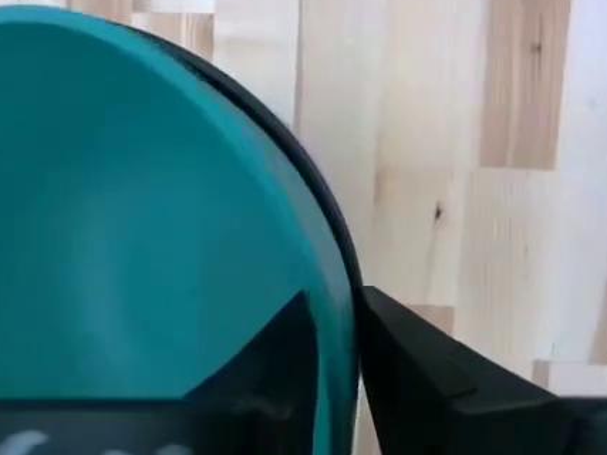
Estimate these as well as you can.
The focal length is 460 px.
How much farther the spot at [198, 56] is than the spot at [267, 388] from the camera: 17.5cm.
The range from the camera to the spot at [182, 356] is 15.3cm.
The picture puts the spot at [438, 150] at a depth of 23.6cm.
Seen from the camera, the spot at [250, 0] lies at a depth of 23.2cm.
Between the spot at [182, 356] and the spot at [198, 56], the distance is 15.6cm.
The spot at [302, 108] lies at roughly 23.7cm from the camera.
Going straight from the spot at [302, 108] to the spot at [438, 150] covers 7.3cm.
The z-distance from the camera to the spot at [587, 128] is 23.1cm.
